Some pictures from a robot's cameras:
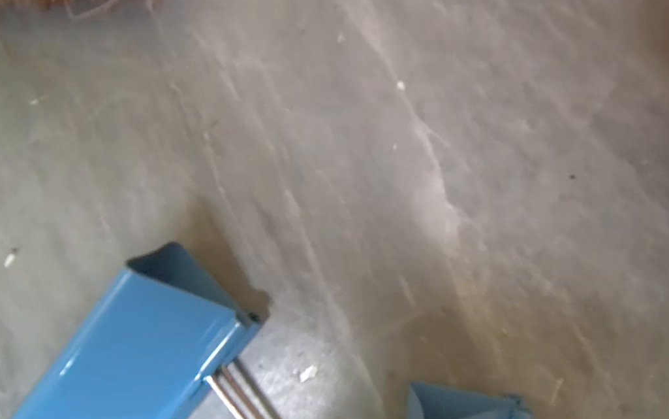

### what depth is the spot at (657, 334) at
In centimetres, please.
8.1 centimetres

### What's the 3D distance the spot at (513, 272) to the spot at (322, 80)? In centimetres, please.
5.6 centimetres

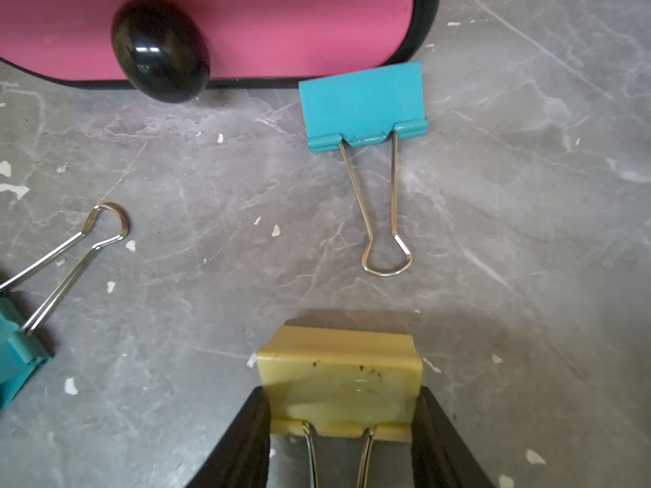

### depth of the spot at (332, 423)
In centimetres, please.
9.1 centimetres

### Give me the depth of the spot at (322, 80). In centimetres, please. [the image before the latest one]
9.9 centimetres

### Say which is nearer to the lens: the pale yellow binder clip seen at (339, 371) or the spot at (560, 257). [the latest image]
the pale yellow binder clip seen at (339, 371)

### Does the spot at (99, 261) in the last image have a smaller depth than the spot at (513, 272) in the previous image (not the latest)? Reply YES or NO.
NO

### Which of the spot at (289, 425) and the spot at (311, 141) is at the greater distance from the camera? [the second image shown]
the spot at (311, 141)

